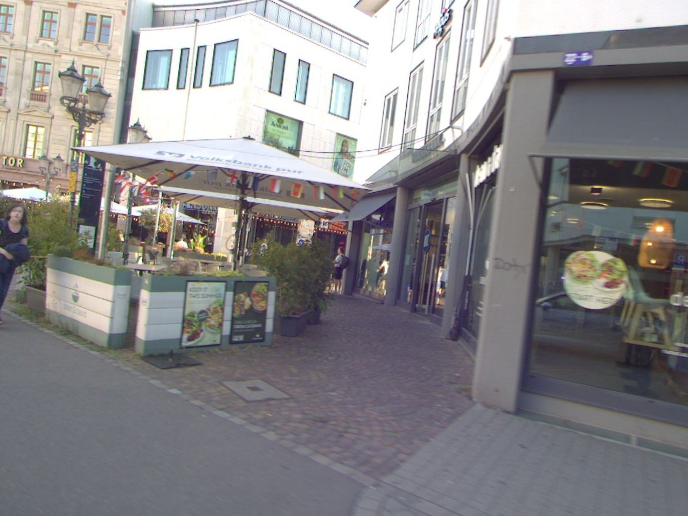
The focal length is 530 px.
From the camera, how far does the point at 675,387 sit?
9.40 meters

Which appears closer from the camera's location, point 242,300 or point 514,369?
point 514,369

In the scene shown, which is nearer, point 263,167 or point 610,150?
point 610,150

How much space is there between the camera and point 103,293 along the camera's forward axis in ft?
22.7

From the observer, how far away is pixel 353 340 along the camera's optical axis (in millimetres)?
9328

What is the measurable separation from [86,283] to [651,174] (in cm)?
748

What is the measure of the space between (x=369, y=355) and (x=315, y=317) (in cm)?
255

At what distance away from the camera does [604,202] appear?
725 cm

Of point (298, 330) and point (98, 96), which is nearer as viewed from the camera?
point (298, 330)

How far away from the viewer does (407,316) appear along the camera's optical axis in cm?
1386

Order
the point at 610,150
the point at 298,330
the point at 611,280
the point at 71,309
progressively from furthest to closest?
the point at 298,330 > the point at 71,309 > the point at 611,280 > the point at 610,150

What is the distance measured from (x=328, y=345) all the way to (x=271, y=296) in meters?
1.28

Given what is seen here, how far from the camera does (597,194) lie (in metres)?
7.14

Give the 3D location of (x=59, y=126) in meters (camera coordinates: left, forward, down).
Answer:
(18.45, 35.20, -8.19)

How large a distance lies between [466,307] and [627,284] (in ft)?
15.9

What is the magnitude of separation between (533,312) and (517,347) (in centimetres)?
55

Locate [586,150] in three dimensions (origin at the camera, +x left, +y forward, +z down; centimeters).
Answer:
(-228, 494, -97)

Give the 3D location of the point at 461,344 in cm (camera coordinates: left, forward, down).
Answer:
(-231, 1030, 163)

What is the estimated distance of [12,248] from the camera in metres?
7.28

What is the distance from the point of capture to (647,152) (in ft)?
15.7

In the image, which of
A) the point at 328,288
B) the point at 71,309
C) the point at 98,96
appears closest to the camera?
the point at 71,309

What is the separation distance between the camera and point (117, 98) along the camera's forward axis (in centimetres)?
984

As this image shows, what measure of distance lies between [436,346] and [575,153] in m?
5.37
